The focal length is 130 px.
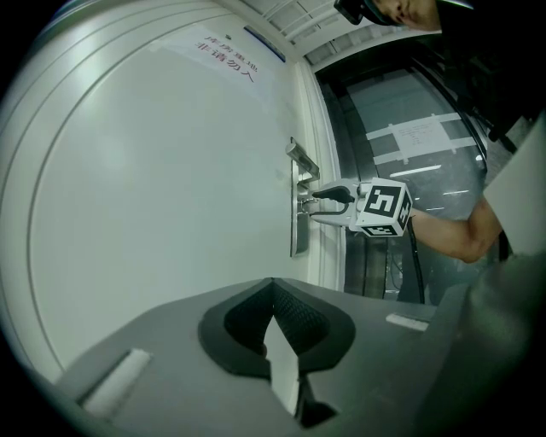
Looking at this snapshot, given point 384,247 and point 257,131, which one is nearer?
point 257,131

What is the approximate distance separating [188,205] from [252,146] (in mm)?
168

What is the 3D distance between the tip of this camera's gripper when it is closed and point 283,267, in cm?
17.0

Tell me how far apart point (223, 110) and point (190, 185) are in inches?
6.45

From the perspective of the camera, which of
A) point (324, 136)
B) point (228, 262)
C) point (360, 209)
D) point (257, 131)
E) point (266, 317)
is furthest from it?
point (324, 136)

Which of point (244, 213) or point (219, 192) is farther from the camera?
point (244, 213)

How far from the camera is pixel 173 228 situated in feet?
0.449

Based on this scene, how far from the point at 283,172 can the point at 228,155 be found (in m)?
0.143

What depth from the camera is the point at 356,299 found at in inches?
2.54

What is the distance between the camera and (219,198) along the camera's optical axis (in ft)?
0.608

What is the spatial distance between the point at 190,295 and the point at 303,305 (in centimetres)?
15.7

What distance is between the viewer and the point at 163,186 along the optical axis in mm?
130

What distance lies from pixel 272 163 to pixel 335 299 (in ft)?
0.895

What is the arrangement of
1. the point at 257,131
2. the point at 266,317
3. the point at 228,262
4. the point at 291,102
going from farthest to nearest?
the point at 291,102 > the point at 257,131 > the point at 228,262 > the point at 266,317

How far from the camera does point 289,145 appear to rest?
0.227m

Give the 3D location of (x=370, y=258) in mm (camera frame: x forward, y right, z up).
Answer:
(546, 486, -216)

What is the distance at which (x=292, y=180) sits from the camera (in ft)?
1.053

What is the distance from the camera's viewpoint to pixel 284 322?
8.4cm

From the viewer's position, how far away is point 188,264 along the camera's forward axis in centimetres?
14.5

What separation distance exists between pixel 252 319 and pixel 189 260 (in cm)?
12.0

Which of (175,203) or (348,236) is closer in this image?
(175,203)

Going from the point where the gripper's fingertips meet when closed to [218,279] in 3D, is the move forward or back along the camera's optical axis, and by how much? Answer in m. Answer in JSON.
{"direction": "forward", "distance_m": 0.060}

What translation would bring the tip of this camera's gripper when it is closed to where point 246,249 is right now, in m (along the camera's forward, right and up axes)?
(0.101, -0.055, -0.004)

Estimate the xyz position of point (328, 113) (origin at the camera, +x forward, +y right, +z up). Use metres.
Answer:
(0.713, 0.369, 0.708)

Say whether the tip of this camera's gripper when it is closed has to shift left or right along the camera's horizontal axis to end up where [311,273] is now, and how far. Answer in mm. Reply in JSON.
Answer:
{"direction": "right", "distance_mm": 94}

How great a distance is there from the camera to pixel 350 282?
55.6 cm

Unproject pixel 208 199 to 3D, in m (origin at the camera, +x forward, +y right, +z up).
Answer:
(0.173, -0.095, 0.024)
